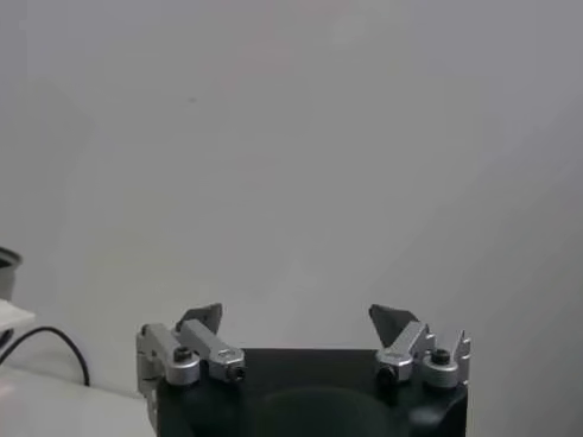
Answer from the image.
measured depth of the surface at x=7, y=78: 64.4 cm
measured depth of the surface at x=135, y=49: 60.8 cm
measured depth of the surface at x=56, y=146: 62.3 cm
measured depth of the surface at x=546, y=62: 47.7 cm
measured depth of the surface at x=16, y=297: 61.6 cm
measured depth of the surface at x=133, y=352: 57.4 cm
